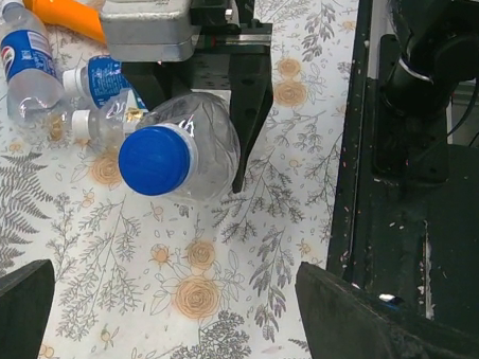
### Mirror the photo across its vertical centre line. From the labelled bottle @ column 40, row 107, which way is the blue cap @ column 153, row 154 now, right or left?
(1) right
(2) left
(2)

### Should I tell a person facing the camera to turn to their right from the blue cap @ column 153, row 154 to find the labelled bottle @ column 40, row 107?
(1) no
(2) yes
(2)

